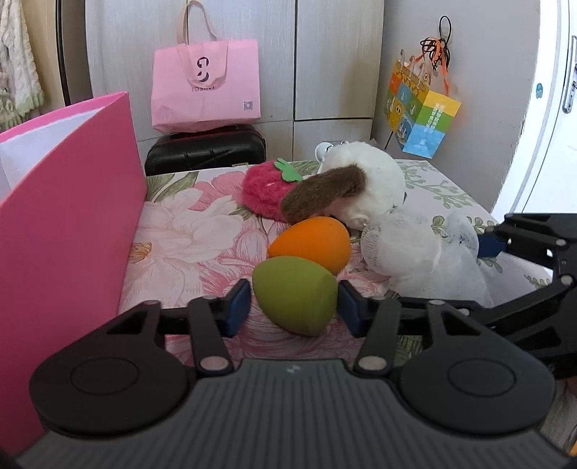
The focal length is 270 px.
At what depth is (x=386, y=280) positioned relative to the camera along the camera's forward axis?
176mm

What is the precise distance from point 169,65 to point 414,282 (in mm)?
786

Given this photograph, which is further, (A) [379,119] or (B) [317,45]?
(A) [379,119]

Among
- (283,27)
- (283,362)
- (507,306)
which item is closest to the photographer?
(283,362)

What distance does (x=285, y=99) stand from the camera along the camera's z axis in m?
0.855

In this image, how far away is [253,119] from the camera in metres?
0.707

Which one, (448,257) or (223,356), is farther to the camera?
(448,257)

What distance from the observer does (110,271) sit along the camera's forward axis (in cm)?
14.1

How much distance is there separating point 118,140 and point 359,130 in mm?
991

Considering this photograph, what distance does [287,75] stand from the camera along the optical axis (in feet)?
2.641

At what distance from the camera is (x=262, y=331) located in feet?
0.474

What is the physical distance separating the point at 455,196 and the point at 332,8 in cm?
80.4

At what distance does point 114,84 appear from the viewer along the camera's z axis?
632 mm

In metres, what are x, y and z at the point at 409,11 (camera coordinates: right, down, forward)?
(0.401, -0.719, 0.632)

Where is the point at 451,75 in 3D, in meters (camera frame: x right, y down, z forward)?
(0.434, -0.400, 0.552)

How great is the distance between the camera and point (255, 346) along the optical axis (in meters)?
0.137

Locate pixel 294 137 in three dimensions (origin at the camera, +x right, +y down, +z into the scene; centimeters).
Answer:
(1.0, -31.4, 95.5)

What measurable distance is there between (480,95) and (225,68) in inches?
26.46

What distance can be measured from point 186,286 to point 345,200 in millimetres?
121

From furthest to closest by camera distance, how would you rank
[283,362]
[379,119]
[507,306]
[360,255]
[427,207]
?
[379,119], [427,207], [360,255], [507,306], [283,362]

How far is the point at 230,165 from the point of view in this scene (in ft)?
2.319

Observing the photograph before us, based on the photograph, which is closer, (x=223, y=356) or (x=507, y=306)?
(x=223, y=356)

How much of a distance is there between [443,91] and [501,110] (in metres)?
0.177
